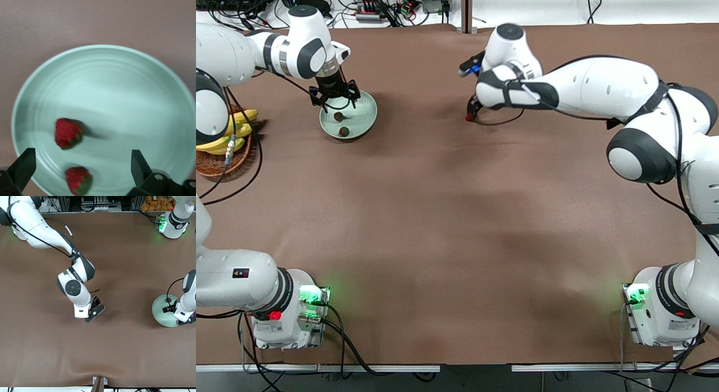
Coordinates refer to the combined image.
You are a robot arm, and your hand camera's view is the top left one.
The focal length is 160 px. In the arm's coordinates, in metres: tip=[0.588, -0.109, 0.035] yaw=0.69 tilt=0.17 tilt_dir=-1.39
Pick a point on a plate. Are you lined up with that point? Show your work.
Plate: at (126, 95)
Going straight down, the gripper lands at: (88, 140)
Error right in the image ≈ 0.044 m
Error up in the image ≈ 0.057 m
Image right, in the arm's axes = (cos(yaw), sin(yaw)) = (cos(0.69), sin(0.69)) = (0.771, 0.637)
Image up, in the arm's axes = (-sin(yaw), cos(yaw)) = (-0.637, 0.771)
Move = error right × image right + error up × image up = 0.044 × (0.771, 0.637) + 0.057 × (-0.637, 0.771) = (-0.002, 0.072) m
Target = tip + move = (0.588, -0.109) + (-0.002, 0.072) = (0.586, -0.037) m
Length of the move = √((-0.002)² + 0.072²) = 0.072 m
Lined up (within 0.02 m)? 0.072 ≥ 0.02, so no
